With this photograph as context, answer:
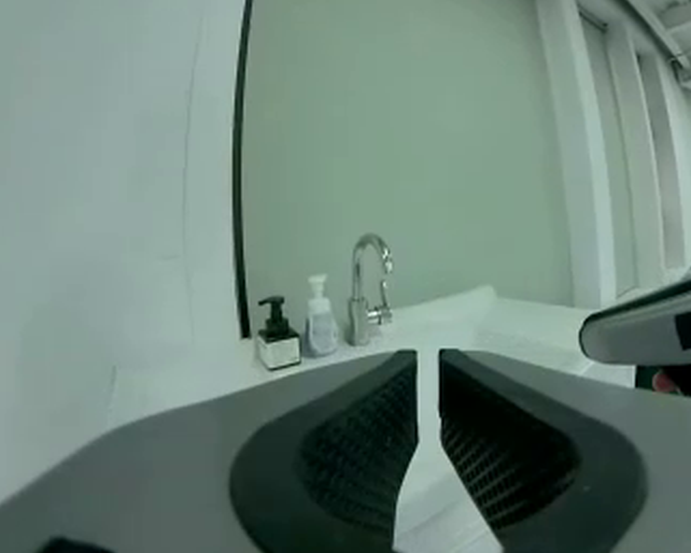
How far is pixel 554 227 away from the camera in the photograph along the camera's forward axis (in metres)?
1.394

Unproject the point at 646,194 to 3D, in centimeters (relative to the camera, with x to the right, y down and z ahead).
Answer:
(219.2, -50.6, 168.9)

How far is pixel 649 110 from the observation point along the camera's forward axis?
75.81 inches

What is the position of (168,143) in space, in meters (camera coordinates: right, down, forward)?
(-0.384, -0.260, 0.637)

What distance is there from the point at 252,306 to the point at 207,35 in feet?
2.228

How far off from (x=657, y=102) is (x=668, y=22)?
80.0 cm

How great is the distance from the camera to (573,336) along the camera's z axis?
639mm

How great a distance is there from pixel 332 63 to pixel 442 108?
1.467 feet

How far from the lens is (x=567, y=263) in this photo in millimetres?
1465

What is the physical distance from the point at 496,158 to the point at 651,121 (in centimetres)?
249.0

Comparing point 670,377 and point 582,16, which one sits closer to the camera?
point 670,377

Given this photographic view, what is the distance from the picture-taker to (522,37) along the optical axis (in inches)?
47.25

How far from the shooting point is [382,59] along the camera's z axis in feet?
3.100

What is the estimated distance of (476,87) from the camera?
111.1cm

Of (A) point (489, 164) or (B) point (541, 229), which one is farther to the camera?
(B) point (541, 229)

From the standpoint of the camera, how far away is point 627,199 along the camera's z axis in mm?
1770

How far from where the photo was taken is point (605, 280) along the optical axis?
1.388 meters

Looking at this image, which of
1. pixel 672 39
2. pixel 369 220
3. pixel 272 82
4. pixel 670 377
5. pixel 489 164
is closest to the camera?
pixel 670 377

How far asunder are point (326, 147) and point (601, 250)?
1.463 meters

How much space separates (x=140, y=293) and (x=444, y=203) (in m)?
0.943

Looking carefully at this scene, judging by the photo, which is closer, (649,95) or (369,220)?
(369,220)

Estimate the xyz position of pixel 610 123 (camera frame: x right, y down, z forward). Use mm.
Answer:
(1845, -1025, 1621)

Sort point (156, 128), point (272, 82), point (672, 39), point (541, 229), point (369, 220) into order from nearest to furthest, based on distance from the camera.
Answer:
point (156, 128), point (272, 82), point (369, 220), point (541, 229), point (672, 39)
